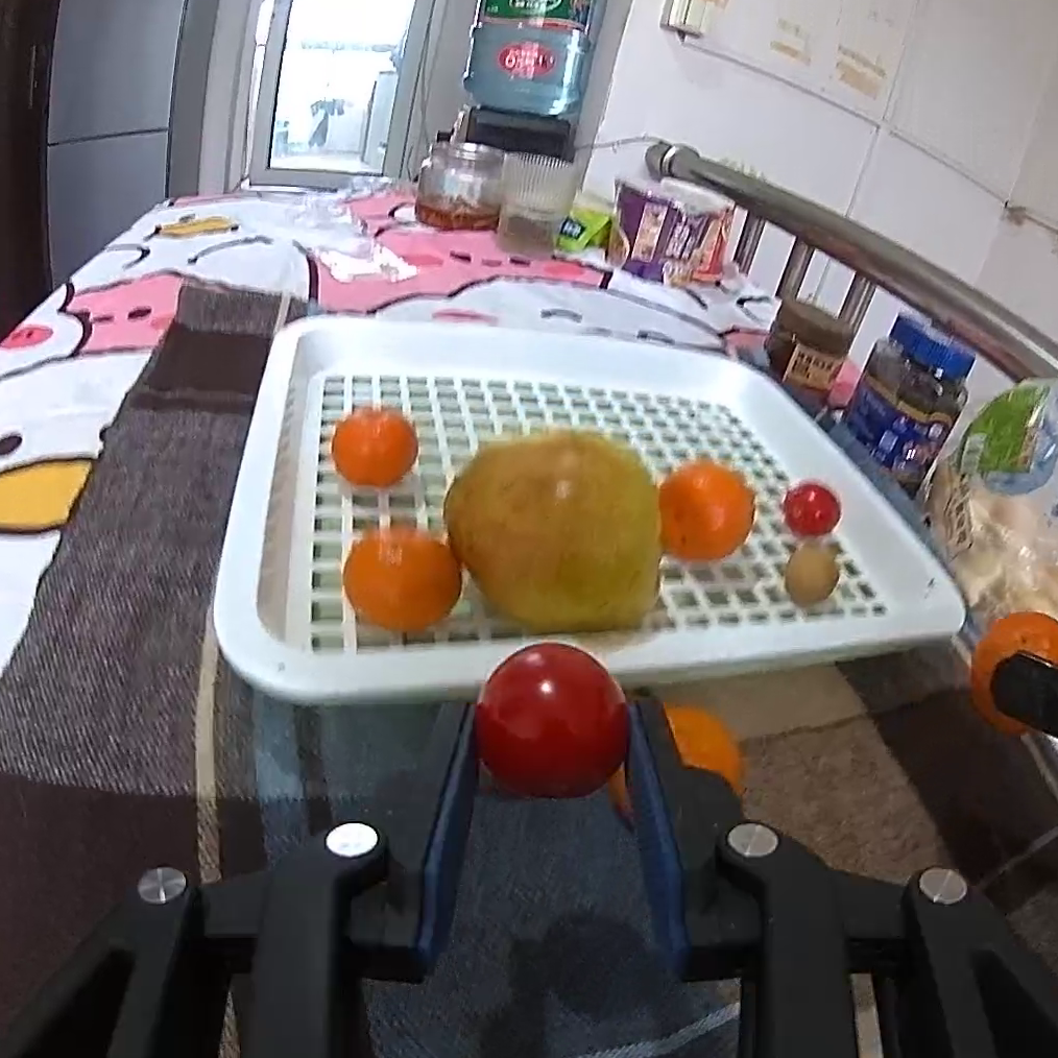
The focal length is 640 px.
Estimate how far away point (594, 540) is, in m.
0.190
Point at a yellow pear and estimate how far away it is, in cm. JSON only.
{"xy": [549, 519], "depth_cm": 19.0}
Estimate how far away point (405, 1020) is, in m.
0.129
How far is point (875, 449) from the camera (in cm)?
39.1
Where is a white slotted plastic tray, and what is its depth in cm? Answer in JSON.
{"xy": [467, 382], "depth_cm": 36.2}
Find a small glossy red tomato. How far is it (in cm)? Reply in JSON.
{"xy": [810, 505], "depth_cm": 30.6}
